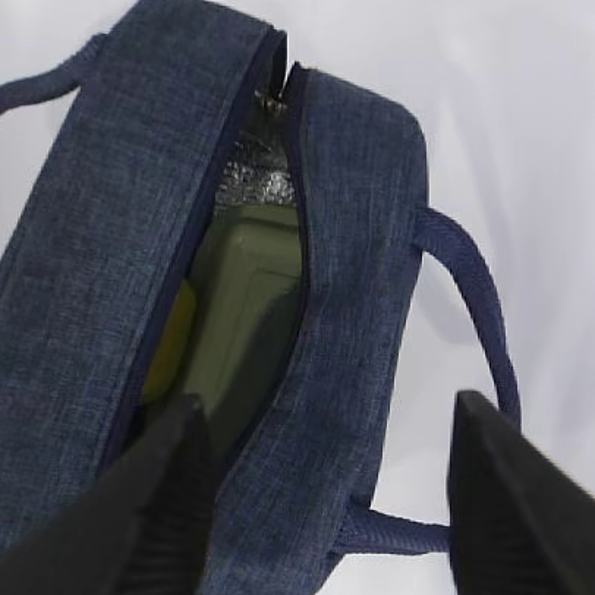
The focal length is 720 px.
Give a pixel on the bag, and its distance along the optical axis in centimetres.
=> 75,230, 23.9 centimeters
